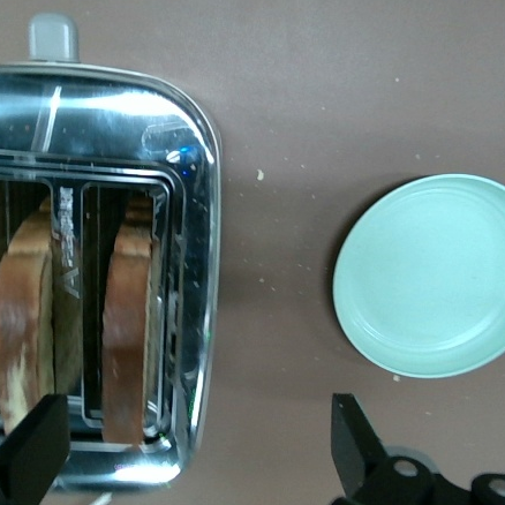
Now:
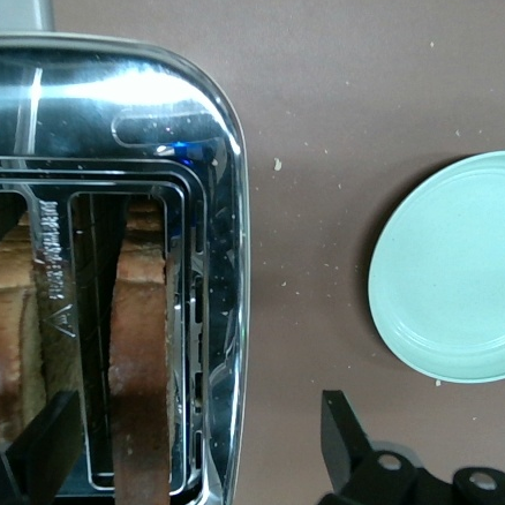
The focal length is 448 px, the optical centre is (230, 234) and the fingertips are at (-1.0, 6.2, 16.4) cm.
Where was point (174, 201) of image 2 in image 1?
[161, 195]
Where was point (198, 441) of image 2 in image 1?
[171, 390]
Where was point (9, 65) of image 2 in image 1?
[46, 86]
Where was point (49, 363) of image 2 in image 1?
[57, 316]
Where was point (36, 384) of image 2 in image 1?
[47, 329]
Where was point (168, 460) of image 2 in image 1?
[143, 400]
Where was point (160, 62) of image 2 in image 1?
[156, 91]
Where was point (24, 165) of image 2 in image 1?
[50, 161]
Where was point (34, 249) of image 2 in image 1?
[52, 225]
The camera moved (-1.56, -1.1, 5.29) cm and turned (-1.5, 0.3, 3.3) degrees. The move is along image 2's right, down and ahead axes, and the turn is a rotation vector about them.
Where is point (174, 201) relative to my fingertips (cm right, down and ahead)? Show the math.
Same point in image 1: (161, 195)
Lens distortion: small
Corrected for the turn = (161, 195) rotated by (1.5, -0.3, -3.3) degrees = (156, 187)
Disparity in x = 156 - 174 = -18 px
Pixels from centre = 156 - 230 = -74 px
Depth = (focal length * move right - pixels from centre * move ahead) / disparity = (448 * (-1.56) - (-74) * 5.29) / (-18) = (-698.88 - (-391.46)) / (-18) = -307.42 / (-18) = 17.1 cm
Right of the camera = (x - centre x) * depth / focal length = (174 - 230) * 17.1 / 448 = -2.1 cm
Down from the camera = (y - centre y) * depth / focal length = (201 - 234) * 17.1 / 448 = -1.3 cm
From the fingertips = (right, down, depth) - fingertips = (-2.1, -1.3, 17.1) - (-1.0, 6.2, 16.4) = (-1.1, -7.5, 0.7) cm
Between the fingers? no
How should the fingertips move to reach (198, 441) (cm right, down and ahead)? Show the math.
Same point in image 1: (171, 390)
Lens distortion: small
Corrected for the turn = (171, 390) rotated by (1.5, -0.3, -3.3) degrees = (178, 380)
Disparity in y = 380 - 441 = -61 px
Pixels from centre = 380 - 234 = 146 px
Depth = (focal length * move down - pixels from centre * move ahead) / disparity = (448 * (-1.1) - 146 * 5.29) / (-61) = (-492.8 - 772.34) / (-61) = -1265.14 / (-61) = 20.7 cm
Right of the camera = (x - centre x) * depth / focal length = (198 - 230) * 20.7 / 448 = -1.5 cm
Down from the camera = (y - centre y) * depth / focal length = (441 - 234) * 20.7 / 448 = 9.6 cm
From the fingertips = (right, down, depth) - fingertips = (-1.5, 9.6, 20.7) - (-1.0, 6.2, 16.4) = (-0.5, 3.4, 4.3) cm
Between the fingers? no
